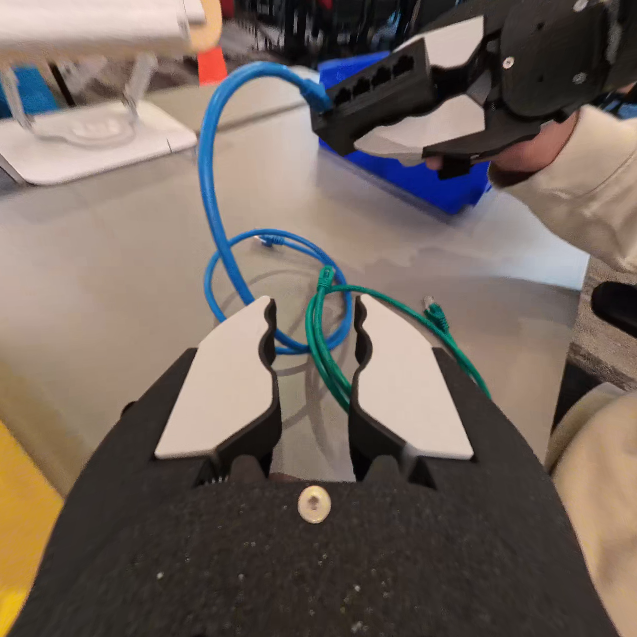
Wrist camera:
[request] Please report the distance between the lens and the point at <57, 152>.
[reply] 35 cm
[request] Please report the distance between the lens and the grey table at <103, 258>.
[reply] 27 cm
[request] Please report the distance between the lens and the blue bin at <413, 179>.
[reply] 41 cm
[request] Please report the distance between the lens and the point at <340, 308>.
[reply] 28 cm
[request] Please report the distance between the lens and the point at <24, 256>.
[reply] 26 cm
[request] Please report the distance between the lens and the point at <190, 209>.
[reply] 33 cm
